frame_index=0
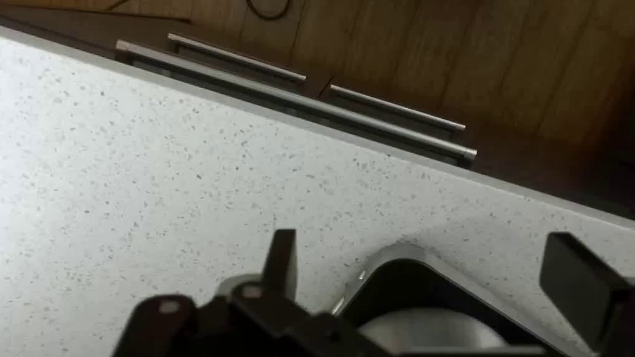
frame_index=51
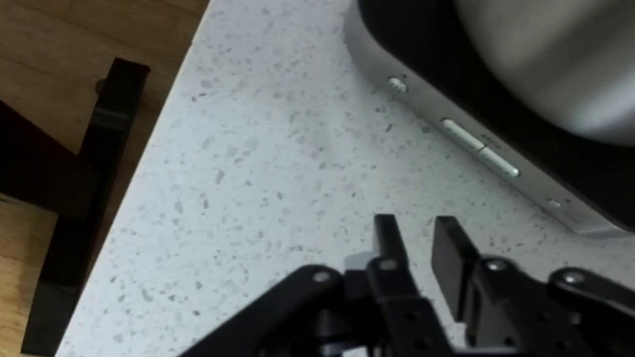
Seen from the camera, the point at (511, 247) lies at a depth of 21 cm.
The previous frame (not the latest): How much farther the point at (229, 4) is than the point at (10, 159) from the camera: 82 cm.
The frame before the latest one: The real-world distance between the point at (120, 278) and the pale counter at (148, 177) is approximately 10 cm.
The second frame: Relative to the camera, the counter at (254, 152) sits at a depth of 20 cm.
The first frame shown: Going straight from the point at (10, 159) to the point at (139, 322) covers 34 cm.
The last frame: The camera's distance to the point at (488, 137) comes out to 19 cm.
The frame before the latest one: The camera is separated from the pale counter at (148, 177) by 36 cm.
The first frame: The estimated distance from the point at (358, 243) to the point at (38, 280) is 28 cm.
